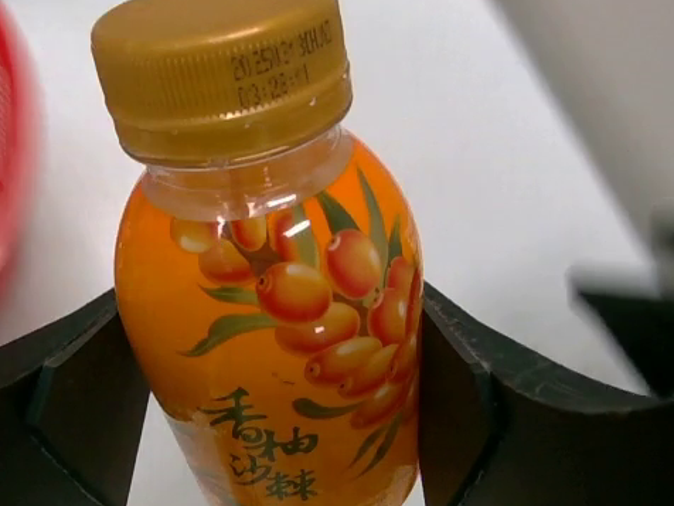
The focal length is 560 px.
[request] Point to an orange plastic bottle, then give the depth in inches.
[reply] (269, 291), 3.2 in
